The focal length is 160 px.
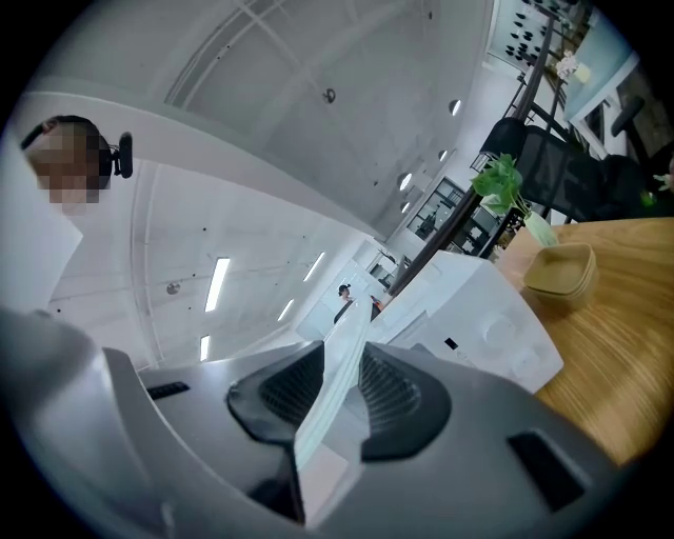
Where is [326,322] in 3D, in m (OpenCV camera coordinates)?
(-0.507, 1.903, 5.095)

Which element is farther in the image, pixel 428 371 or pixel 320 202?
pixel 320 202

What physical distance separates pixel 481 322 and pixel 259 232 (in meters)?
3.301

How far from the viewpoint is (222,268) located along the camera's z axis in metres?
1.926

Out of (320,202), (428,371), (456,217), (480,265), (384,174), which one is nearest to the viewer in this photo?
(428,371)

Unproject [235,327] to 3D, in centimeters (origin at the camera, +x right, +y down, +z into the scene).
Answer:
(-317.0, 185.3, 401.6)

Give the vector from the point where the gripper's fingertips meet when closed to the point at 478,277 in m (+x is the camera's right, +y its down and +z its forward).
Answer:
(0.148, -0.041, 0.028)

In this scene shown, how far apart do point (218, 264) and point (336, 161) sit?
239.3cm

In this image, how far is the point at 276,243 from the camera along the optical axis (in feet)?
11.090

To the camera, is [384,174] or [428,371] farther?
[384,174]

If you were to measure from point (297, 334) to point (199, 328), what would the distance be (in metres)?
3.293

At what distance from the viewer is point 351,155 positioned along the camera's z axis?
2.460 m

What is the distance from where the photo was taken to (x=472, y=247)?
420.2 centimetres

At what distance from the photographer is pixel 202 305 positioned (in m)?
2.667

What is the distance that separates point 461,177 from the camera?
13.381 feet

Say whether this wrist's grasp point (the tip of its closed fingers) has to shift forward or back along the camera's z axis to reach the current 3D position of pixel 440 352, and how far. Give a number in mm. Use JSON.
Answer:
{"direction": "forward", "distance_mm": 81}

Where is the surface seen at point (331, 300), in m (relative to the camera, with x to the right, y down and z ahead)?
(-0.362, 1.151, 5.130)

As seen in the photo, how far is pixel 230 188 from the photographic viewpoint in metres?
1.893

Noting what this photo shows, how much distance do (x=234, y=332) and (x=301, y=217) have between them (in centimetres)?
395.1

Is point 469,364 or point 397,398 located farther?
point 469,364

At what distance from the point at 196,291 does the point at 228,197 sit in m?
1.887

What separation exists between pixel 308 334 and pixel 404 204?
562.4cm

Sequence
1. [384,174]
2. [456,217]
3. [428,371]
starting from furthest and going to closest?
[384,174] → [456,217] → [428,371]

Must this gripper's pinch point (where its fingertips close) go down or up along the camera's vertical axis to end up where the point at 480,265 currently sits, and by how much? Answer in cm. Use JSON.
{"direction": "up", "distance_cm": 5.3}

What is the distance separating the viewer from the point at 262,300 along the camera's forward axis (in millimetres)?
4310

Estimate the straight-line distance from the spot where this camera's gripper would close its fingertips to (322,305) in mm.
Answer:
5313

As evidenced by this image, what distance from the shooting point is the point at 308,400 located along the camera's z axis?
86mm
